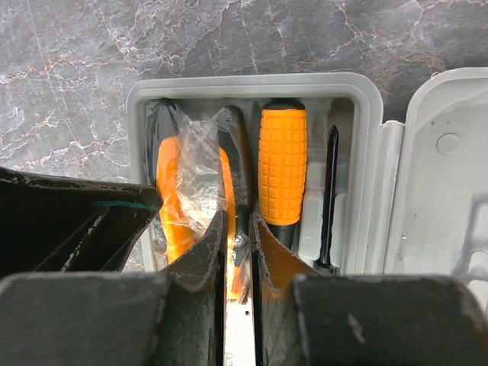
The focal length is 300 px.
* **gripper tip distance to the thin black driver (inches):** 2
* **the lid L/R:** right
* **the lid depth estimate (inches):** 5
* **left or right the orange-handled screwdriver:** right
